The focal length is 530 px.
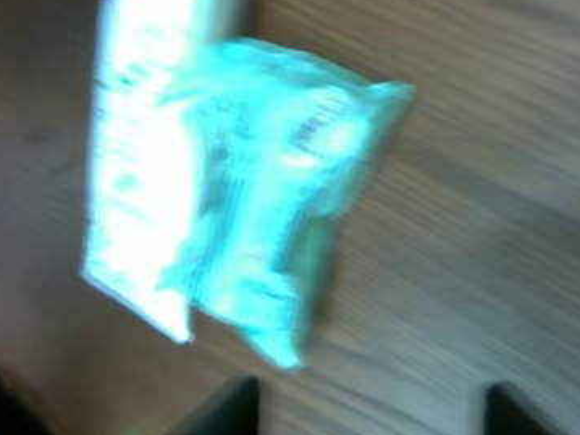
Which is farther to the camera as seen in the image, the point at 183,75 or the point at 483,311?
the point at 183,75

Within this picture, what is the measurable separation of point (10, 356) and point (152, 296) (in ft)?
0.627

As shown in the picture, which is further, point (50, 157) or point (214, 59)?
point (50, 157)

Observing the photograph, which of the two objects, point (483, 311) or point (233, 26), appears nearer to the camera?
point (483, 311)

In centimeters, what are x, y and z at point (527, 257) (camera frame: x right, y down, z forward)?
(8.6, 1.5, 18.0)

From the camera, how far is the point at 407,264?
21.0 cm

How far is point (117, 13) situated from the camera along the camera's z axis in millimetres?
224

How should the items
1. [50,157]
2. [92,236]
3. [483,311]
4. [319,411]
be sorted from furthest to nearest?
[50,157] → [92,236] → [319,411] → [483,311]

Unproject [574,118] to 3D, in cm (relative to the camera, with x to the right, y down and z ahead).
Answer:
(9.6, -3.3, 16.3)

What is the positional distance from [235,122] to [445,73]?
0.276ft

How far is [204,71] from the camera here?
22.2cm

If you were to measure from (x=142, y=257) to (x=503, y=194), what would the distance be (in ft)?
0.595

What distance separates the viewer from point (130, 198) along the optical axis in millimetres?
264

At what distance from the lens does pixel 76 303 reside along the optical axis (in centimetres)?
35.7

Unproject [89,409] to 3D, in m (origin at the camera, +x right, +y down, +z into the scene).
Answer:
(-0.129, 0.127, 0.368)

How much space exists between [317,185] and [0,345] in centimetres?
33.2

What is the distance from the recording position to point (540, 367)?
0.183 metres

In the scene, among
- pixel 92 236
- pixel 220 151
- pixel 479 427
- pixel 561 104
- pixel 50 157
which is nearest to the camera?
pixel 479 427

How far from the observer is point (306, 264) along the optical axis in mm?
221

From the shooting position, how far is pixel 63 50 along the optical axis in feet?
1.059

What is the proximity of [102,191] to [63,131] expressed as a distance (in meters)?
0.084

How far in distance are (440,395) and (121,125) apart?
18.1 cm

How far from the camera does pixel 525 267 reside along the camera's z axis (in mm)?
181
